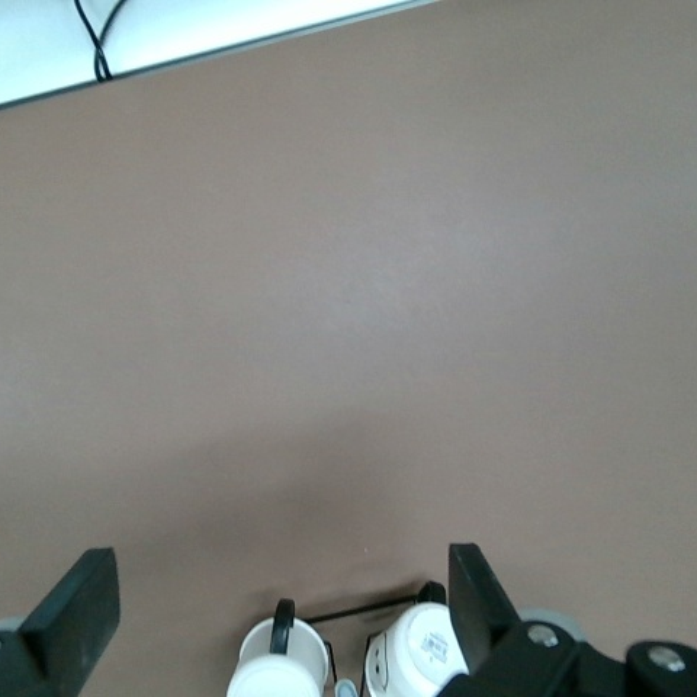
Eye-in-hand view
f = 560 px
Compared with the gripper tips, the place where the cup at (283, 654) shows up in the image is lower.
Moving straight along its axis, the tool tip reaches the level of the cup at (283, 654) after 330 millimetres.
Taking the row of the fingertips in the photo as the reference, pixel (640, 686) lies below it.
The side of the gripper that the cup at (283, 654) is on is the left.
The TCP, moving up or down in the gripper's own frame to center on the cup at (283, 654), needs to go 263 millimetres down.
